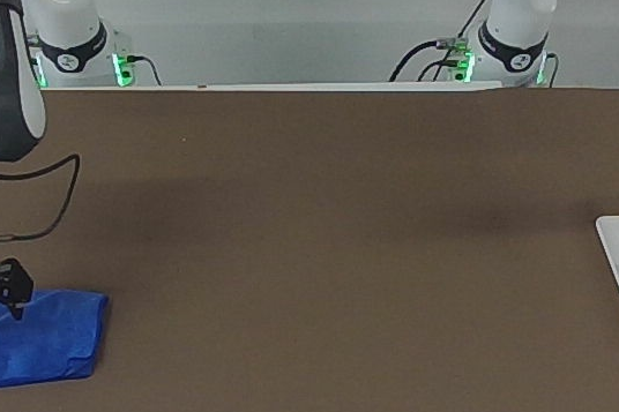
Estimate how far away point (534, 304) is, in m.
1.00
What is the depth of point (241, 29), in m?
1.91
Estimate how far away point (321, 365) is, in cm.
94.4
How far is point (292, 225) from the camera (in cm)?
107.9
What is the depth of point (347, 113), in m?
1.22
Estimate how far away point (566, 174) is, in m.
1.14
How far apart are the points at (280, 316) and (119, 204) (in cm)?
31.8
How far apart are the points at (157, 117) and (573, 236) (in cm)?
70.0
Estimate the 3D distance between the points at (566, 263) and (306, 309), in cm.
39.1
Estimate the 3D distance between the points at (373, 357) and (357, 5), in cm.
118.0
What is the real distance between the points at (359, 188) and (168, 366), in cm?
40.8
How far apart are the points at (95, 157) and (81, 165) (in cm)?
2.5
